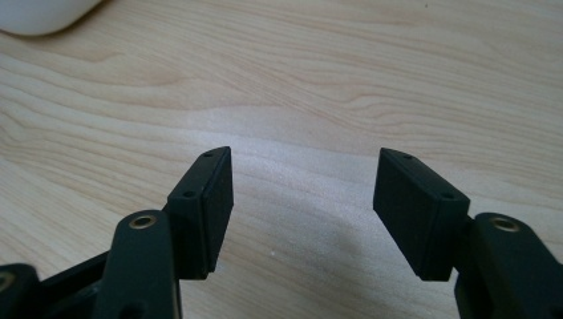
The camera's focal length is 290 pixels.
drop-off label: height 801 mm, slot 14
Query: For pixel (49, 120) and pixel (27, 222), whose distance to the camera is larger?
Result: pixel (49, 120)
Query: What's the camera's distance to the spot at pixel (41, 15) in metres? Number only.
Result: 0.17
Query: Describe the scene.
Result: Two black gripper fingers are held open over a pale surface with wood grain. The space between them is empty. Part of a smooth white object shows in the top-left corner.
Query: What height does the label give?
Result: 801 mm
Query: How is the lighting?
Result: The lighting is soft, with a pale sheen on the surface between the fingers.
Query: How much distance separates the camera from pixel (369, 144) in metres? Number only.
Result: 0.14
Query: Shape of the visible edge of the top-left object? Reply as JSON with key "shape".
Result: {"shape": "rounded"}
